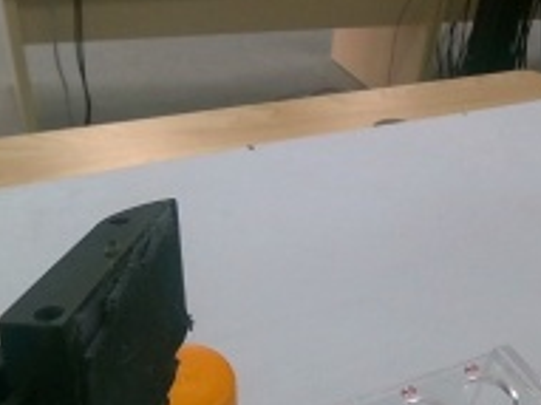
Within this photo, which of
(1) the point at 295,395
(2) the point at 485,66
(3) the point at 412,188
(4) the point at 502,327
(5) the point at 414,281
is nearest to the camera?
(1) the point at 295,395

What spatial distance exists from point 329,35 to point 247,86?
613mm

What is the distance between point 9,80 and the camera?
2.161 m

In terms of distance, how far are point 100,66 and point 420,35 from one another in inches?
44.39

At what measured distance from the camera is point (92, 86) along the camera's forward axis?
2134mm

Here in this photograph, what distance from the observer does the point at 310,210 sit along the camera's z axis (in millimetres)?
389

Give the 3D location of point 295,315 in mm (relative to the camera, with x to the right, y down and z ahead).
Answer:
(13, 58, 311)

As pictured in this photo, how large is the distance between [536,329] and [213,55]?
7.360 feet

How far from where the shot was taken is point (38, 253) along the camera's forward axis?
0.341 m

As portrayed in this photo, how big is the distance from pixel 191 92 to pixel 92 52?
48.5 cm

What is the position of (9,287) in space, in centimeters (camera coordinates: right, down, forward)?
(-12.8, 4.3, 32.0)

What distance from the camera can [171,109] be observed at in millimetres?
2019

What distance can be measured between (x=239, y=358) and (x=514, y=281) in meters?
0.166

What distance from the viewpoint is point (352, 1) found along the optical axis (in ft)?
5.641

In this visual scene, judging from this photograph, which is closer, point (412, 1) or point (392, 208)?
point (392, 208)

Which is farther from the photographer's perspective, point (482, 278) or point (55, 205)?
point (55, 205)

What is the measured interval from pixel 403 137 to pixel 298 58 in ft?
6.763

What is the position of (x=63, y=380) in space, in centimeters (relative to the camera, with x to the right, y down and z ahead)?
(-2.2, 1.9, 6.7)

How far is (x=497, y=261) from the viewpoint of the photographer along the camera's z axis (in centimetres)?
35.5

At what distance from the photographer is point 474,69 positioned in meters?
1.589

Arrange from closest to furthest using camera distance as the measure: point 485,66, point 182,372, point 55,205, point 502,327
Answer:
1. point 182,372
2. point 502,327
3. point 55,205
4. point 485,66

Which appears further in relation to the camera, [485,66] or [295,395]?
[485,66]

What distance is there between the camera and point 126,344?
77mm
